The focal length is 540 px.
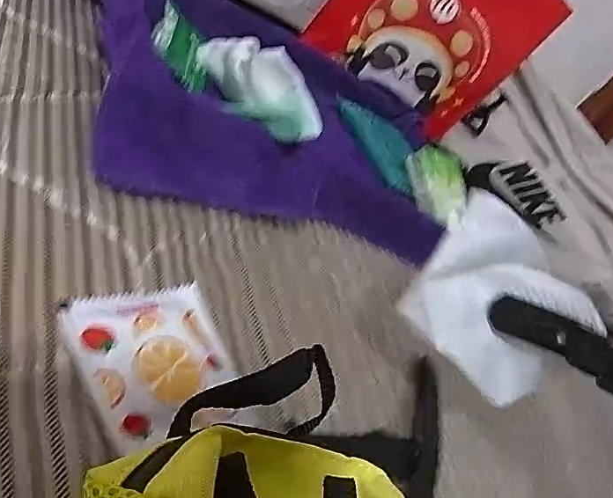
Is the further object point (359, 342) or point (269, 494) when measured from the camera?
point (359, 342)

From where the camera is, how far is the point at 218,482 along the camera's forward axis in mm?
116

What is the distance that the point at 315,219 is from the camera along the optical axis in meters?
0.330

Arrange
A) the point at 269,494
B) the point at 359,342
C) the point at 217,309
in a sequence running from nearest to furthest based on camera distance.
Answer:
the point at 269,494
the point at 217,309
the point at 359,342

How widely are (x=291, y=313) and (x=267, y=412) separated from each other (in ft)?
0.208

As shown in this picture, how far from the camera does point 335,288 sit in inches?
11.92

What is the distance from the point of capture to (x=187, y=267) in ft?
0.755

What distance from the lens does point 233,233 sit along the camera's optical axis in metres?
0.270

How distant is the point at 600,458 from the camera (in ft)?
1.750

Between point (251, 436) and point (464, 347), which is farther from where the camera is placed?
point (464, 347)

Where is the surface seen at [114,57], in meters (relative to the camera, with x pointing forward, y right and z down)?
(0.271, -0.095, -0.109)

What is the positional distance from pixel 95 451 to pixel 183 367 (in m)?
0.052

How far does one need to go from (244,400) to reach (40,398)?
0.205ft

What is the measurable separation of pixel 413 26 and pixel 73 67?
1.166 ft

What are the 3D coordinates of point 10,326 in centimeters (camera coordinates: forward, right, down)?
(15.3, -9.4, 2.2)

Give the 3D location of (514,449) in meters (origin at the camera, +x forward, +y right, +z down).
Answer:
(0.357, 0.159, 0.131)

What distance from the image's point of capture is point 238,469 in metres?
0.121

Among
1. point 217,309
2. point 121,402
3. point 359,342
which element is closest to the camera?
point 121,402

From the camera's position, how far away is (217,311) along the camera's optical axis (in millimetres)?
225

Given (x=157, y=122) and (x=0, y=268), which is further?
(x=157, y=122)

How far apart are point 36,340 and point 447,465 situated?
8.86 inches

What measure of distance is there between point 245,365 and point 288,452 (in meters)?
0.086

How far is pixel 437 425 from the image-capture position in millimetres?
293
